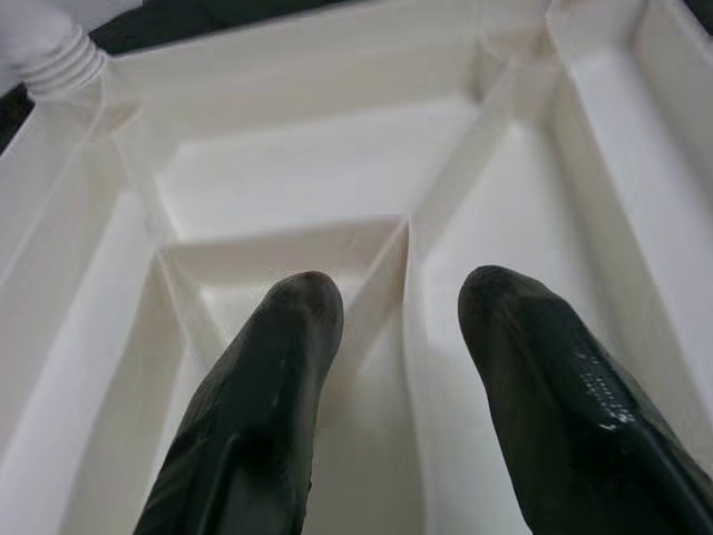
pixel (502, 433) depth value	3.1 inches
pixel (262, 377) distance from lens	2.4 inches
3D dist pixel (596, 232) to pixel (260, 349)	4.4 inches
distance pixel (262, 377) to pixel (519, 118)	5.9 inches
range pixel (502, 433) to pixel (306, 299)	1.6 inches
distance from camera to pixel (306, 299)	3.2 inches
